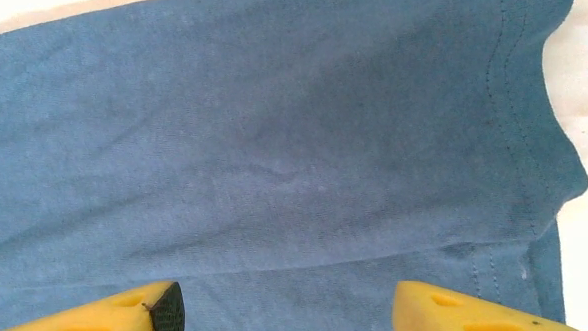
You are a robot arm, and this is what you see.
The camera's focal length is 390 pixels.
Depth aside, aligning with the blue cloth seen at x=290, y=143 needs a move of 0.2 centimeters right and 0.9 centimeters up.
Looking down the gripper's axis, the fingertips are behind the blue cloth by 7.0 centimeters.
